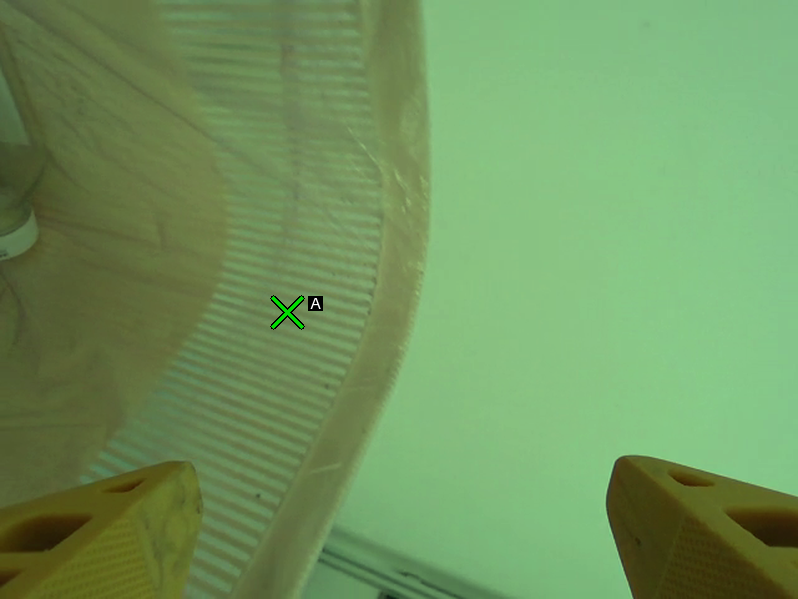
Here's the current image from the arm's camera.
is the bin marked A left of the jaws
Yes.
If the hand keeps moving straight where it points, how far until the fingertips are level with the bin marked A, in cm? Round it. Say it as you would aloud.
Thirteen centimetres.
